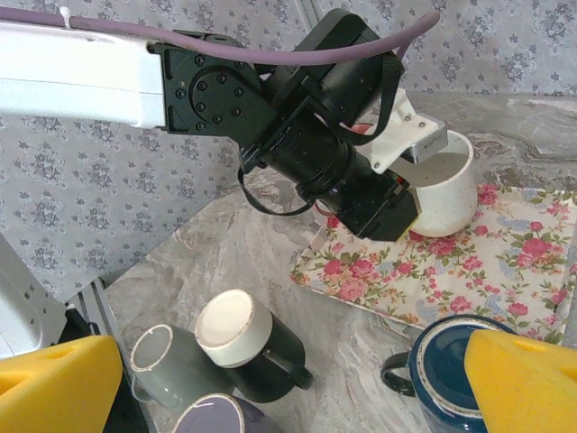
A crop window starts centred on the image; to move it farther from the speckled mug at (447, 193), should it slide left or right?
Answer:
Left
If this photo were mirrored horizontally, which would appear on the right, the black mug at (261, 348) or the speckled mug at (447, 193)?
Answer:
The black mug
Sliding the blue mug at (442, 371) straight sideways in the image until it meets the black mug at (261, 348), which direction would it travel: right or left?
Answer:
Left
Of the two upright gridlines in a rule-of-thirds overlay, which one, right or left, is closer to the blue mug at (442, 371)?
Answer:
Right
